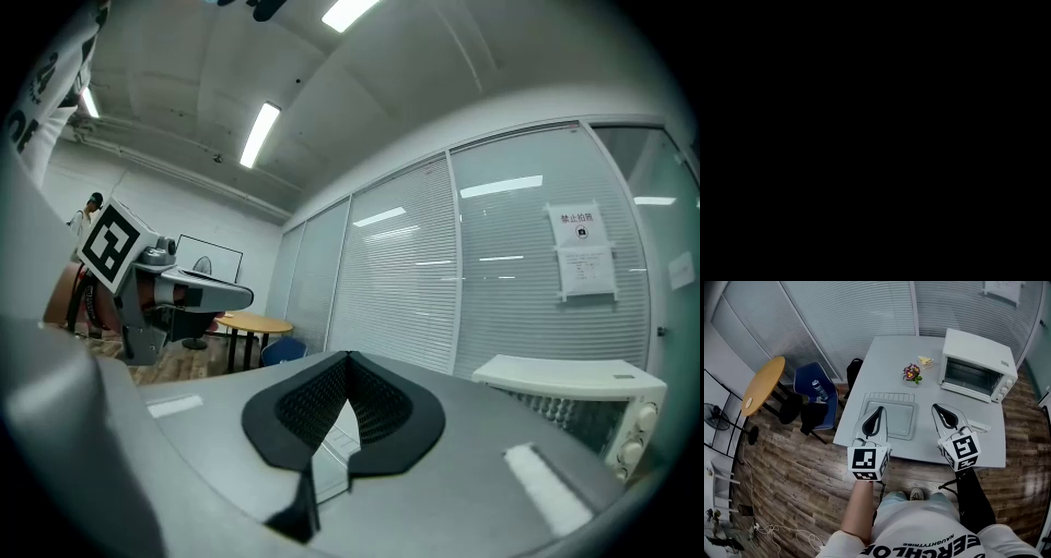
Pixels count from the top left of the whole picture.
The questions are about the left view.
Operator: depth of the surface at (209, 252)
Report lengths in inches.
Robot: 92.9 inches
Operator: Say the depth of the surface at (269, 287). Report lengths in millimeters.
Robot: 3054 millimeters
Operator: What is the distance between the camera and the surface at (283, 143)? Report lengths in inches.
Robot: 89.5 inches
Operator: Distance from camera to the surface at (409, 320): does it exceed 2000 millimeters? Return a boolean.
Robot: false
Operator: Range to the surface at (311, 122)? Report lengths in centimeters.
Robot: 191.0 centimeters
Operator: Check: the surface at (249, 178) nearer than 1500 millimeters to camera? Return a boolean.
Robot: false
